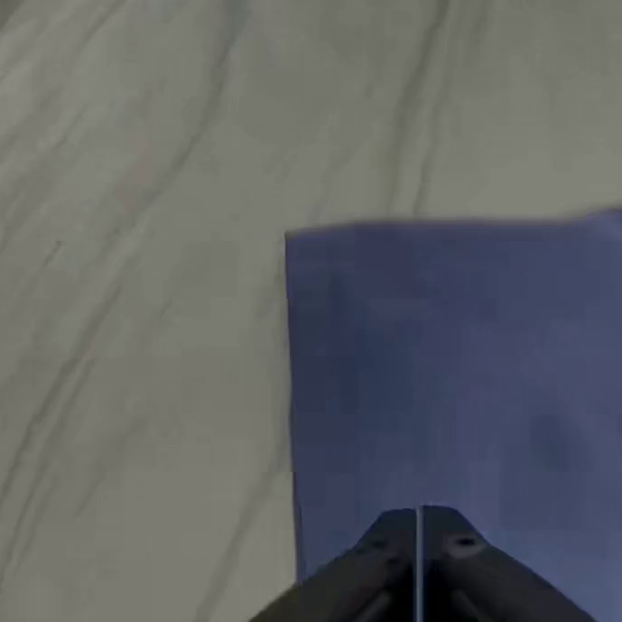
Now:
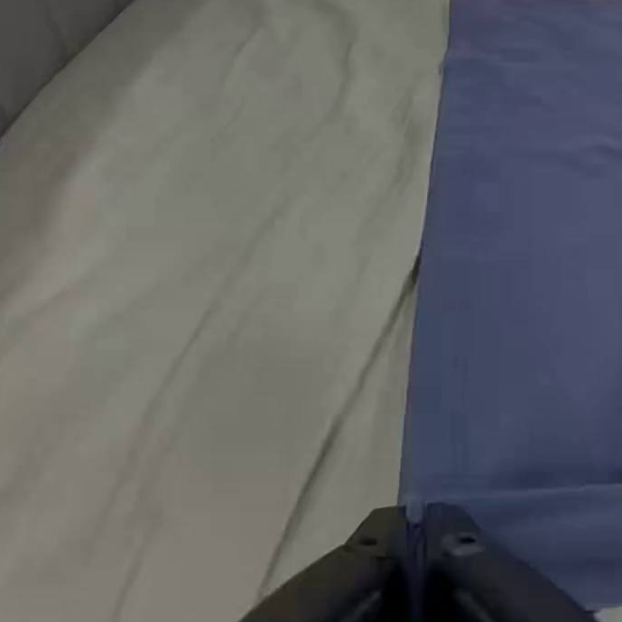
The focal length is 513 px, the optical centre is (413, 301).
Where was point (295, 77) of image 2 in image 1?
[154, 82]
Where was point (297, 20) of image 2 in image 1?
out of view
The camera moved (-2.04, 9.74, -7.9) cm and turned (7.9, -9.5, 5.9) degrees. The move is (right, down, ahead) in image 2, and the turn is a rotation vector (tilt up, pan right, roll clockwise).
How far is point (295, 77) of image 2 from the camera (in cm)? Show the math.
Same point in image 1: (154, 82)
Lens distortion: too large to triangulate
Depth ≈ 35.7 cm
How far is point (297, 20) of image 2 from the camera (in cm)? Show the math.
Same point in image 1: out of view, so can't triangulate
Depth ≈ 42.6 cm
